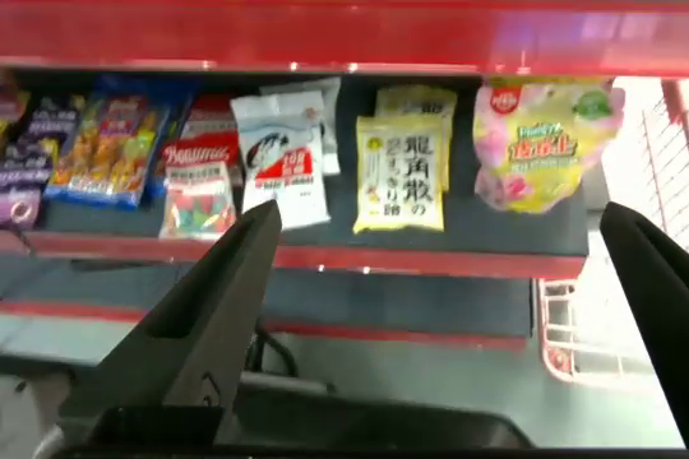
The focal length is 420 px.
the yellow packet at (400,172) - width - 12.4cm.
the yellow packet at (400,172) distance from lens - 63.1cm.
